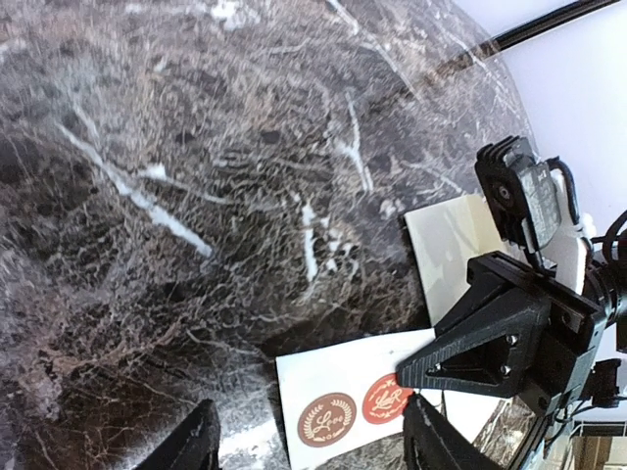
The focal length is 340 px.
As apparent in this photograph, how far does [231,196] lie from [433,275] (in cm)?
15.7

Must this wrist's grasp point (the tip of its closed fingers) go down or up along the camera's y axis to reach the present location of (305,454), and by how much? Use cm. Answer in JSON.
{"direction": "down", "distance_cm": 5.5}

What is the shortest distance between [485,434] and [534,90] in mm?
754

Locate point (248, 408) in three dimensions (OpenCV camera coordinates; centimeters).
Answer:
(-2.5, 7.6, 13.4)

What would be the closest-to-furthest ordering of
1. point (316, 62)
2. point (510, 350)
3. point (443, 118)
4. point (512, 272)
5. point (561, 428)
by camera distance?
point (510, 350)
point (512, 272)
point (316, 62)
point (443, 118)
point (561, 428)

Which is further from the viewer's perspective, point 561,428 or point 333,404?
point 561,428

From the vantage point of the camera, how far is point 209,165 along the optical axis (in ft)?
0.475

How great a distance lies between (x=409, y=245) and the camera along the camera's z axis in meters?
0.222

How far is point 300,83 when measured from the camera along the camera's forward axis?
0.617ft

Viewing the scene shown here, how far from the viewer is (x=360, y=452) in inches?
6.56

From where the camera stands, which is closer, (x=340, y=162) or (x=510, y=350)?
(x=510, y=350)

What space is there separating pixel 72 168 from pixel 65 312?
5.5 centimetres

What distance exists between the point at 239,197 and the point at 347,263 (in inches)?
2.78

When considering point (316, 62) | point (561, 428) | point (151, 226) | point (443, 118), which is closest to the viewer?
point (151, 226)

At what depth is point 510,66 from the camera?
2.160 ft

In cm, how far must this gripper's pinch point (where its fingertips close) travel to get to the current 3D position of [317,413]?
6.1

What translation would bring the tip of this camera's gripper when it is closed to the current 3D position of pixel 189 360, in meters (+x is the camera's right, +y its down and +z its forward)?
(-0.049, -0.004, 0.032)

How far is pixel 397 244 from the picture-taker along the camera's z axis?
0.702 feet

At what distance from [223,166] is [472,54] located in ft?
1.597

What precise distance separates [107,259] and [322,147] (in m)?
0.129

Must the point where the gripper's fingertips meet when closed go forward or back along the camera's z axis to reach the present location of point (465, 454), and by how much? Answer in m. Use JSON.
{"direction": "back", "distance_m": 0.036}

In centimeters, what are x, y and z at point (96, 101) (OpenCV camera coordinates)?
(-8.9, -5.7, 11.6)

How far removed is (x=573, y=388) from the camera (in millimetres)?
130

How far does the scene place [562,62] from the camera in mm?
553

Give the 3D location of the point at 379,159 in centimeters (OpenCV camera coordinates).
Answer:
(5.0, -5.2, 21.9)

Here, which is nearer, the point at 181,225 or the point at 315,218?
the point at 181,225

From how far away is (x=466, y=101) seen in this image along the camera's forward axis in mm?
355
